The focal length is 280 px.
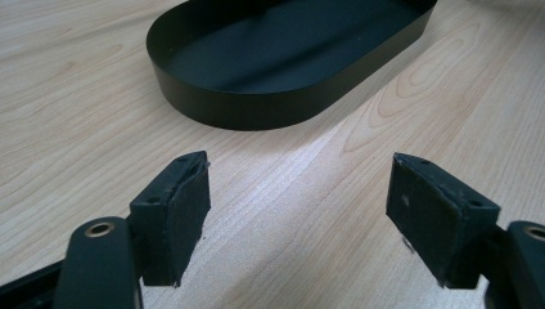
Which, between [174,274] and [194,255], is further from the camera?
[194,255]

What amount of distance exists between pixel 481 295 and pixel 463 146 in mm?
104

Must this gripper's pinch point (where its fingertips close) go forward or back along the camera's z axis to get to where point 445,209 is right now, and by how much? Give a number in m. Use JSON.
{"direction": "back", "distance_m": 0.044}

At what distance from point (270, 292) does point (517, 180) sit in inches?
6.20

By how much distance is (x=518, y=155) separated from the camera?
176mm

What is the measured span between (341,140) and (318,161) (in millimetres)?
24

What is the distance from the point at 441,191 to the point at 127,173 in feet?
0.515

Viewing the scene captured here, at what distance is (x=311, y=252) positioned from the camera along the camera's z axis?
0.134m

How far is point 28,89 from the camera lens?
0.211 meters

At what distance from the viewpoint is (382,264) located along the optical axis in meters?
0.131

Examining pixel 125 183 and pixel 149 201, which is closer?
pixel 149 201

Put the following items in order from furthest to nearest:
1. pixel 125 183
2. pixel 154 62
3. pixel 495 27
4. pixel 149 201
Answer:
pixel 495 27 > pixel 154 62 > pixel 125 183 > pixel 149 201

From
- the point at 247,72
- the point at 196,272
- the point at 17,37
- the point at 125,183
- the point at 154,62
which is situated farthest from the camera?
the point at 17,37

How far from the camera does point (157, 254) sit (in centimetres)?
7.0

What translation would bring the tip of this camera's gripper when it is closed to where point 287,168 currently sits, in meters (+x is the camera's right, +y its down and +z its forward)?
(-0.001, 0.000, 0.053)

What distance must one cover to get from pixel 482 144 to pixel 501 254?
150mm

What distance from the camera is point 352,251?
0.135 metres

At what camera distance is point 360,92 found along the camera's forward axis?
21.5cm

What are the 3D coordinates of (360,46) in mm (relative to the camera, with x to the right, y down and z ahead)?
(81, -100, 258)

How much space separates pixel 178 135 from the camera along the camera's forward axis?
18.2cm

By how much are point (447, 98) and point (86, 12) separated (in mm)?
362

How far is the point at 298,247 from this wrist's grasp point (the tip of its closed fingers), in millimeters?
44

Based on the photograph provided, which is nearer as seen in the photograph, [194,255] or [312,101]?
[194,255]

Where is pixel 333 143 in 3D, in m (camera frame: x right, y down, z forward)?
(0.039, -0.007, 0.180)

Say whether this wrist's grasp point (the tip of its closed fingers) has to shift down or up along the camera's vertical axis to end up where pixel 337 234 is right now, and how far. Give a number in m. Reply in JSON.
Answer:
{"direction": "down", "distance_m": 0.033}

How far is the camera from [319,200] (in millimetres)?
153

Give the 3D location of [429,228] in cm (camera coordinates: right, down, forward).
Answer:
(4.3, 2.0, 7.7)
